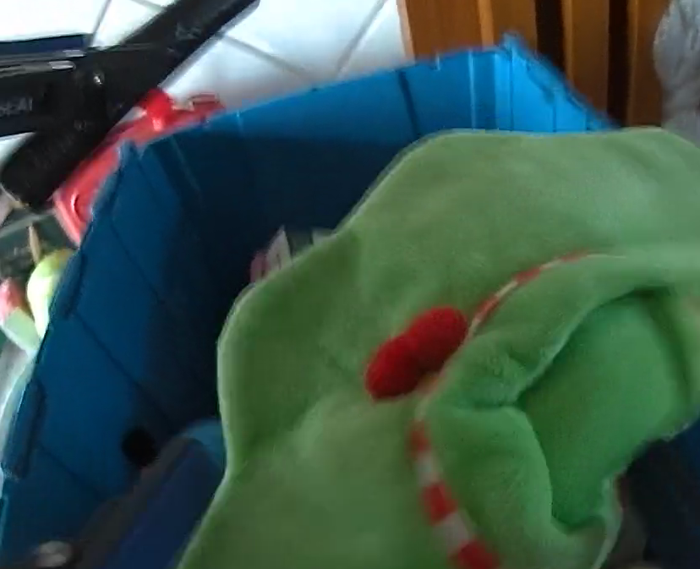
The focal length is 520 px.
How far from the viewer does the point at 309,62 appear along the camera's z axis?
86.1 cm

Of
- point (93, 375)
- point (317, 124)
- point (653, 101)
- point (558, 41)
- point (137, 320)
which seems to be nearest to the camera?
point (93, 375)

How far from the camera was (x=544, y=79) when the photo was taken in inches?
15.09

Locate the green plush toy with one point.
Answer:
(433, 434)

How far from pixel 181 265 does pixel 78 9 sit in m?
0.557

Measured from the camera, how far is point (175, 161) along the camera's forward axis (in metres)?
0.511

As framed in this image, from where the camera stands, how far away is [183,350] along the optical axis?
1.528 feet

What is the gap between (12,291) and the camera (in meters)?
0.775

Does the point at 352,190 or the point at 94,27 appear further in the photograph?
the point at 94,27

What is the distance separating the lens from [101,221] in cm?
39.3

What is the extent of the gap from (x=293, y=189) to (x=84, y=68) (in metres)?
0.402

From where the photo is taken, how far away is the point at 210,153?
0.511 metres

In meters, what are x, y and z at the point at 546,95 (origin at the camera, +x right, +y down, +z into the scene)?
(0.155, -0.154, 0.380)

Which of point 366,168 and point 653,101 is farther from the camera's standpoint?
point 653,101

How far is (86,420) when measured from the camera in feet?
0.992

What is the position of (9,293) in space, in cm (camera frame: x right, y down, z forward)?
(-59.7, 1.3, 76.7)

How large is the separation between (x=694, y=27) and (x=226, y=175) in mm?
866

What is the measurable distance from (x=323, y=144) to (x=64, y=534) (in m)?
0.416
